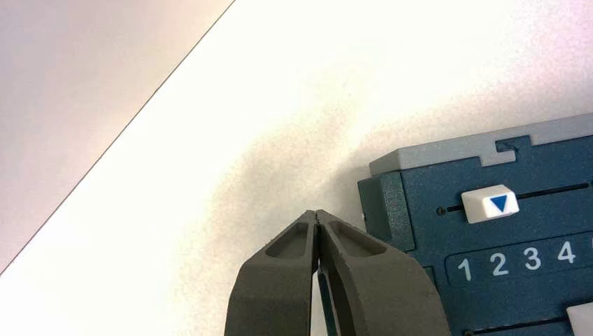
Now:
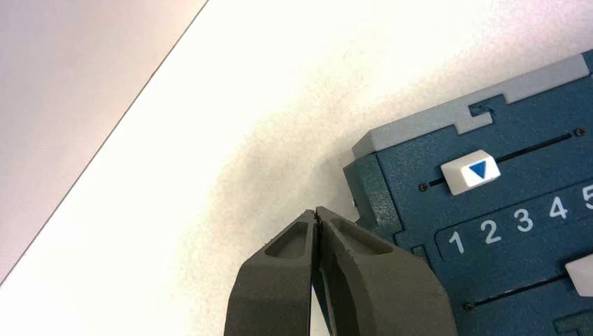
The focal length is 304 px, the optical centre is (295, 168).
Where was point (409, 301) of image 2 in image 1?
on the gripper
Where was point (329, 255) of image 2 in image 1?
on the gripper
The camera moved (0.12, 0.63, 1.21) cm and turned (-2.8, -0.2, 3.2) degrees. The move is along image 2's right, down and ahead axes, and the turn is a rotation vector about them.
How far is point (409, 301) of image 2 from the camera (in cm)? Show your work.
Match in image 1: it moves with the camera, so can't triangulate
Estimated depth ≈ 7.0 cm
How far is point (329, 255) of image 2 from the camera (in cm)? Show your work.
Match in image 1: it moves with the camera, so can't triangulate
Estimated depth ≈ 11.3 cm
